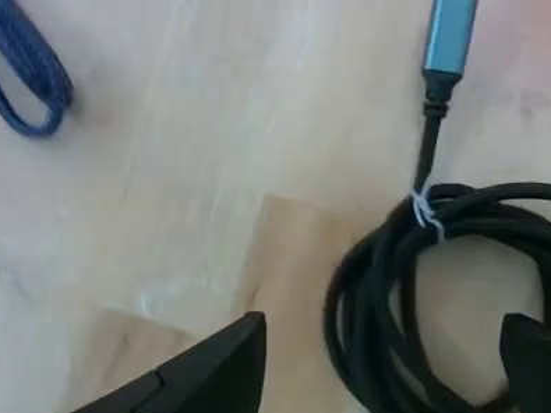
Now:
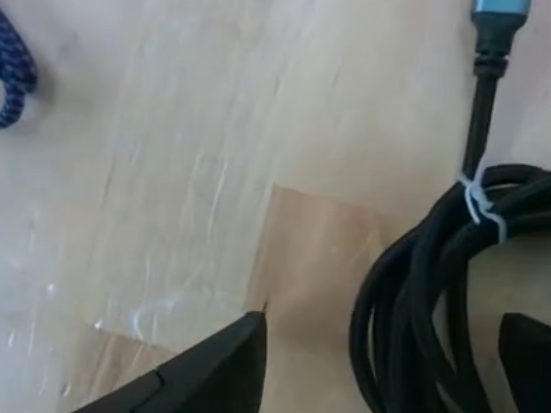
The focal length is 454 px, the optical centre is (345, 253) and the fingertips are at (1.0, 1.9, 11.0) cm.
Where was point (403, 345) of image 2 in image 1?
[364, 324]
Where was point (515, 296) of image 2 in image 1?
[453, 285]
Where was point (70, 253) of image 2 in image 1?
[89, 245]
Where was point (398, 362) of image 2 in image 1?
[361, 337]
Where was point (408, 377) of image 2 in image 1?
[368, 347]
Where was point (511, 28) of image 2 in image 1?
[450, 83]
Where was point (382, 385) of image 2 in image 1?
[349, 356]
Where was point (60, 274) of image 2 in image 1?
[80, 263]
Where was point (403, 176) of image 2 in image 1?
[366, 189]
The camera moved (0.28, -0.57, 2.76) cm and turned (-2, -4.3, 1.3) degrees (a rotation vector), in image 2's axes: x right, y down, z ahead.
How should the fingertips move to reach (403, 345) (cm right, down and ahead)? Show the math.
Match in image 1: (364, 324)
Lens distortion: small
Without the rotation = (364, 324) rotated by (2, 4.3, -1.3) degrees = (400, 307)
Disparity in y = 307 - 345 = -38 px
Pixels from centre = 307 - 253 = 54 px
Depth = (focal length × move down - pixels from centre × move ahead) / disparity = (454 × (-0.57) - 54 × 2.76) / (-38) = (-258.78 - 149.04) / (-38) = -407.82 / (-38) = 10.7 cm
Right of the camera = (x - centre x) × depth / focal length = (403 - 345) × 10.7 / 454 = 1.4 cm
Down from the camera = (y - centre y) × depth / focal length = (345 - 253) × 10.7 / 454 = 2.2 cm
Offset = (right, down, depth) - fingertips = (1.4, 2.2, 10.7) - (1.0, 1.9, 11.0) = (0.4, 0.3, -0.3) cm
Between the fingers? yes
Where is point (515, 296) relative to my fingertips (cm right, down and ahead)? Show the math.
Match in image 1: (453, 285)
Lens distortion: small
Without the rotation = (453, 285) rotated by (2, 4.3, -1.3) degrees = (490, 267)
Disparity in y = 267 - 296 = -29 px
Pixels from centre = 267 - 253 = 14 px
Depth = (focal length × move down - pixels from centre × move ahead) / disparity = (454 × (-0.57) - 14 × 2.76) / (-29) = (-258.78 - 38.64) / (-29) = -297.42 / (-29) = 10.3 cm
Right of the camera = (x - centre x) × depth / focal length = (515 - 345) × 10.3 / 454 = 3.9 cm
Down from the camera = (y - centre y) × depth / focal length = (296 - 253) × 10.3 / 454 = 1.0 cm
Offset = (right, down, depth) - fingertips = (3.9, 1.0, 10.3) - (1.0, 1.9, 11.0) = (2.9, -0.9, -0.7) cm
Between the fingers? maybe
